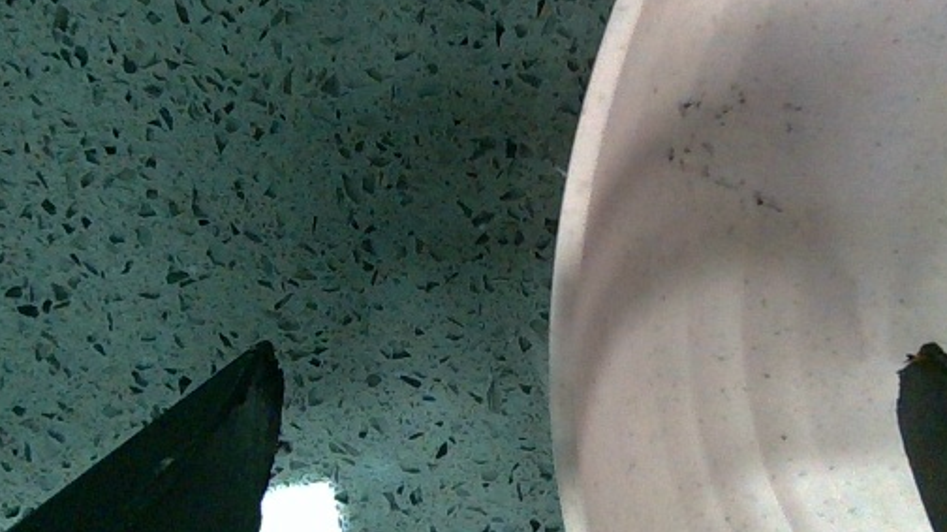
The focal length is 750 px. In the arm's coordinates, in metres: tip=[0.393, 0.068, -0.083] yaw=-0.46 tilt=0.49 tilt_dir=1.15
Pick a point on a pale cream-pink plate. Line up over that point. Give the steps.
Pale cream-pink plate: pixel (850, 151)
Where the gripper would land: (587, 372)
Gap right in the picture ≈ 0.039 m
Gap up in the picture ≈ 0.030 m
Picture right, in the arm's axes = (cos(yaw), sin(yaw)) = (cos(-0.46), sin(-0.46)) = (0.896, -0.444)
Picture up, in the arm's axes = (-sin(yaw), cos(yaw)) = (0.444, 0.896)
Move = gap right · picture right + gap up · picture up = 0.039 · (0.896, -0.444) + 0.030 · (0.444, 0.896) = (0.048, 0.010) m
Goal = tip + move = (0.393, 0.068) + (0.048, 0.010) = (0.441, 0.078) m
Length of the move = √(0.048² + 0.010²) = 0.049 m
Lined up already (within 0.02 m)? 0.049 ≥ 0.02, so no
